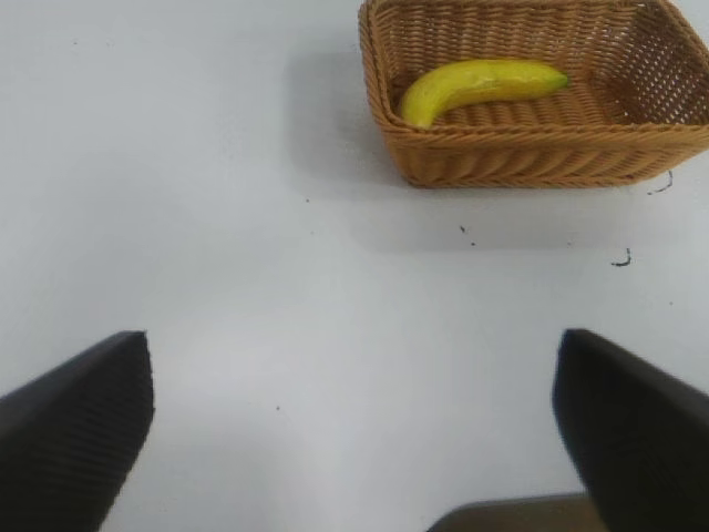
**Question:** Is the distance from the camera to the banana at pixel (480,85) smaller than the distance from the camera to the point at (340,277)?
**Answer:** No.

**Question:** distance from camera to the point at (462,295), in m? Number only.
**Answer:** 0.359

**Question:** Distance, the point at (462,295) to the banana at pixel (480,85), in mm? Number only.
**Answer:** 169

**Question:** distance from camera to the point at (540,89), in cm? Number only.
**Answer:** 44.7

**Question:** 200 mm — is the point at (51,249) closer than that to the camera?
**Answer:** No.

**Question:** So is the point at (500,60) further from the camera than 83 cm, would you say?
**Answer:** No.

